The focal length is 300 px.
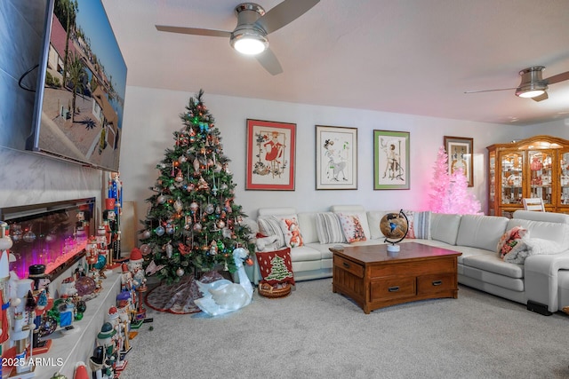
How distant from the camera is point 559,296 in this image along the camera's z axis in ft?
9.30

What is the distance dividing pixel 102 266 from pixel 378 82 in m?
3.50

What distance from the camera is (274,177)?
4602 millimetres

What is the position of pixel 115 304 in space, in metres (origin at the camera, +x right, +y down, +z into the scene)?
(-1.31, 0.90, 2.35)

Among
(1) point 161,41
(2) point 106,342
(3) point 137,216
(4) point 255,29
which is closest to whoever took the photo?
(2) point 106,342

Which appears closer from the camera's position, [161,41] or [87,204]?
[87,204]

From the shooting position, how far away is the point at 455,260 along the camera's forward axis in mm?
3271

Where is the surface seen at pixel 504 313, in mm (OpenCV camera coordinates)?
(2098, 1187, 2891)

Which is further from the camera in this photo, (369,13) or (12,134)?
(369,13)

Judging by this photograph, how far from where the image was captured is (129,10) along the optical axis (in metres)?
2.25

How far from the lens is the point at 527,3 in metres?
2.13

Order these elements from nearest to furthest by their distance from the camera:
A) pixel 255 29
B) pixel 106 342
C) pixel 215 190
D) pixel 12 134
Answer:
pixel 12 134 < pixel 106 342 < pixel 255 29 < pixel 215 190

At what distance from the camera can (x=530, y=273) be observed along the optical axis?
118 inches

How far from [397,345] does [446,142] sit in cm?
459

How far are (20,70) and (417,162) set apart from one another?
5.58m

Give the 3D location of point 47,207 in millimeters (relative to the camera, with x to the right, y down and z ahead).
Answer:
(-1208, 91, 1546)

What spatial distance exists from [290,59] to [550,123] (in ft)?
19.6

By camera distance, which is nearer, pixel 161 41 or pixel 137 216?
pixel 161 41

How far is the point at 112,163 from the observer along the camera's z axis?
254cm

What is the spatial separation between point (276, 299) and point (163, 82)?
2958mm

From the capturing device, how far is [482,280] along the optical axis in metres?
3.42

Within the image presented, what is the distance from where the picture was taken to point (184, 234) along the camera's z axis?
124 inches

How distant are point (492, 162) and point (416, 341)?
16.7 ft
